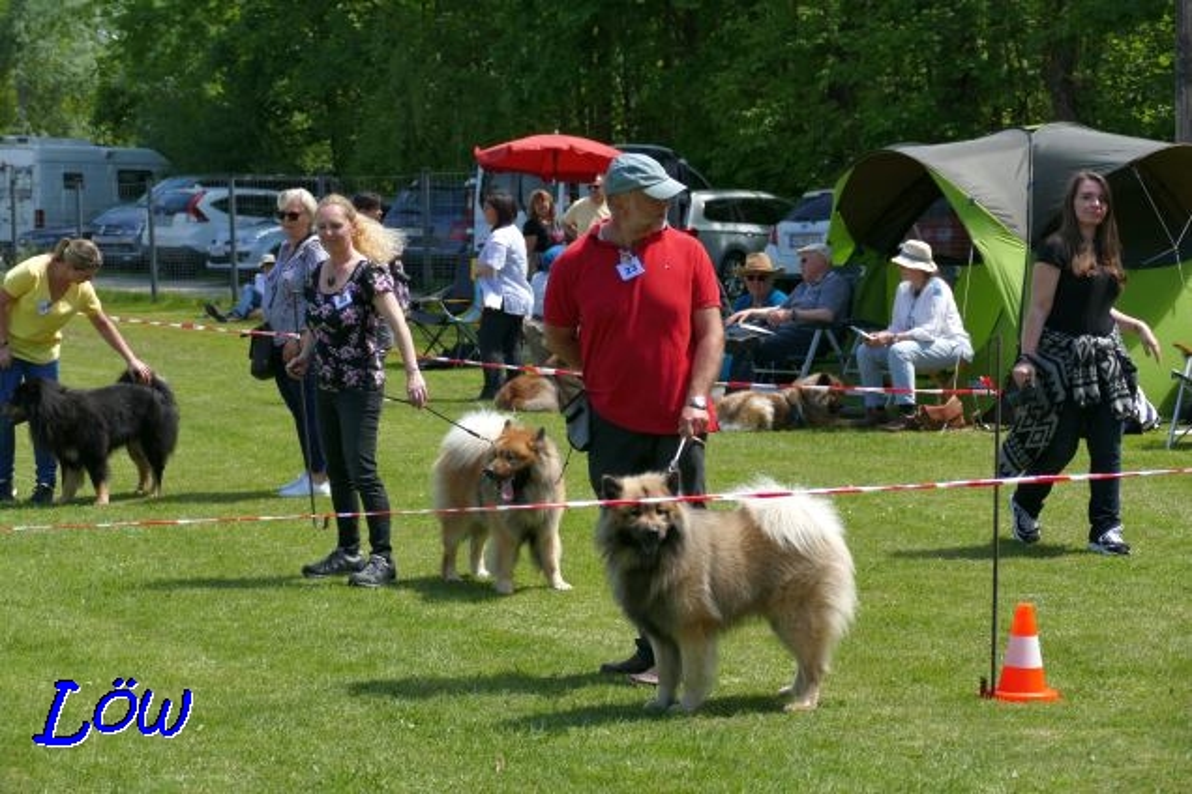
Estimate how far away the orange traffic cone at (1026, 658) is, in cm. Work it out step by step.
Opposite edges: (1027, 602), (1026, 702)
True size ~ 33.5 cm
Size in the image = sqrt((1027 - 1026)**2 + (702 - 602)**2) = 100 px
Focal length ~ 1900 px
Distance from the camera = focal length * true size / size in the image = 1900 * 33.5 / 100 = 636.5 cm
